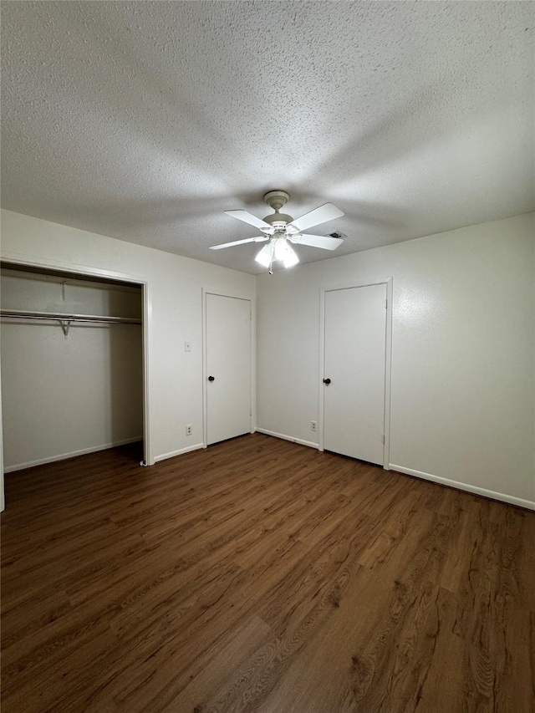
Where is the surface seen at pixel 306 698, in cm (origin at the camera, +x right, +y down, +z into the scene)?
(16, 138, 111)

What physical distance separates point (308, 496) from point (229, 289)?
9.37ft

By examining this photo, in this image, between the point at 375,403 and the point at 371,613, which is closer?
the point at 371,613

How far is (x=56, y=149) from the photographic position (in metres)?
1.58

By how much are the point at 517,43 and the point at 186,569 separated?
2.99 metres

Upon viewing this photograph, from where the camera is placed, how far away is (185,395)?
3549 millimetres

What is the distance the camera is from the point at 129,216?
7.87 feet

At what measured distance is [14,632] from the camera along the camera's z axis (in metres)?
1.34

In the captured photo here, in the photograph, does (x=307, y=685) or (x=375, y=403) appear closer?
(x=307, y=685)

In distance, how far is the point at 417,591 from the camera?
1.59 metres

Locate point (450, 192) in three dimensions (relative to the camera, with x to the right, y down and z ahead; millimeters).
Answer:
(1352, -1207, 2021)

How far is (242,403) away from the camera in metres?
4.27

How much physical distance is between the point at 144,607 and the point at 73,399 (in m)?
2.86

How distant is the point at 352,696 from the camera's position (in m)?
1.11

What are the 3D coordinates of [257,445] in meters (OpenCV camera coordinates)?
(-0.14, 1.26, 3.85)

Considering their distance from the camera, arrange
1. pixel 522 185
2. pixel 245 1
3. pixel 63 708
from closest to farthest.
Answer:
pixel 245 1
pixel 63 708
pixel 522 185

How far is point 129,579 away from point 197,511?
729 millimetres

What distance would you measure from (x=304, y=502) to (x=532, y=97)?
2911 mm

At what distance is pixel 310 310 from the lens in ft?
12.2

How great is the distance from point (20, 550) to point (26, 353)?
7.13 feet

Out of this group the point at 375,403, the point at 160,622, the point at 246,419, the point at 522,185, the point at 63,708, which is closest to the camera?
the point at 63,708

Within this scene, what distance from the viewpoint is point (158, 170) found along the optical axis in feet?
5.83
